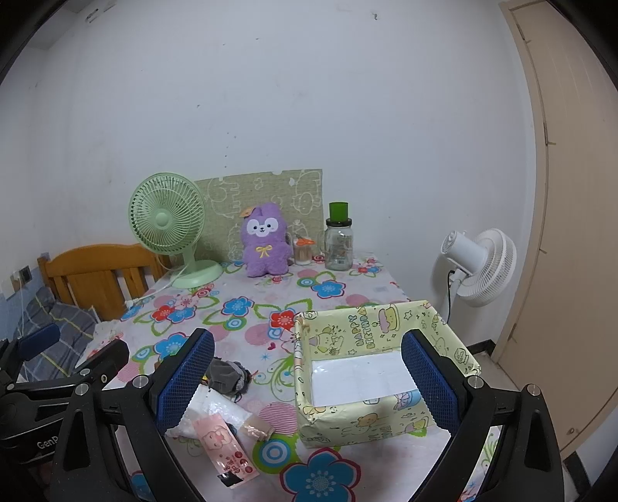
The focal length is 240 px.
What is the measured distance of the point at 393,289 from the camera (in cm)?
55.0

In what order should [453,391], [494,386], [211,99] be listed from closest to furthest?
[453,391] < [211,99] < [494,386]

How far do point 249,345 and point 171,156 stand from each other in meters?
0.658

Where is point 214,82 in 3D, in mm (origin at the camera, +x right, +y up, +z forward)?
(-296, 587, 556)

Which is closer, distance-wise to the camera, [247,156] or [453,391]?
[453,391]

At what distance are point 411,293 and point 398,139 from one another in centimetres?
58.6

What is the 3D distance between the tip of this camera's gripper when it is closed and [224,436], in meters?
0.203

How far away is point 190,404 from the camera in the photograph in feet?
0.814

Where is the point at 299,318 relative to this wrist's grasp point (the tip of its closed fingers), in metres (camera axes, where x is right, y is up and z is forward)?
(-0.011, -0.033, 0.176)

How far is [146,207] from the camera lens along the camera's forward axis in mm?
480

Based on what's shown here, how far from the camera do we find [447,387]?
0.213ft

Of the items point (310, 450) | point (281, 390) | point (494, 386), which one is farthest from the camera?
point (494, 386)

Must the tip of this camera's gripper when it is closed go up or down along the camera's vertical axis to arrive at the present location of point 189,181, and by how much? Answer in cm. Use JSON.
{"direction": "up", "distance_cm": 23.8}

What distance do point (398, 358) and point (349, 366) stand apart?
0.078m

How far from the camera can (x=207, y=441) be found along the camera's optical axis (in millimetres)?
199

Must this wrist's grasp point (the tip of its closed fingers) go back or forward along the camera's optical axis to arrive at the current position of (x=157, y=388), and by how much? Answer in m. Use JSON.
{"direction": "back", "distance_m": 0.067}

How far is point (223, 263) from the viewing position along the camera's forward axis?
773mm

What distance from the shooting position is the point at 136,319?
0.462 m

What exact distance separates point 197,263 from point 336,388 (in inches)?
23.72

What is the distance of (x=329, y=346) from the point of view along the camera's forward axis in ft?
1.072

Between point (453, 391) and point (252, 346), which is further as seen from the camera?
point (252, 346)

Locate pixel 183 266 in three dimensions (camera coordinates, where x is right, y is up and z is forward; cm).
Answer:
(-39.5, -0.6, 68.9)

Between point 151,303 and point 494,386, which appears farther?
point 494,386

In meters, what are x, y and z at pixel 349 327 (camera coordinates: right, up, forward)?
(0.059, -0.087, 0.318)

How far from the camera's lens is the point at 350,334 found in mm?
322

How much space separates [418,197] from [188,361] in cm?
84.0

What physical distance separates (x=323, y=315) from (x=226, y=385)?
0.159m
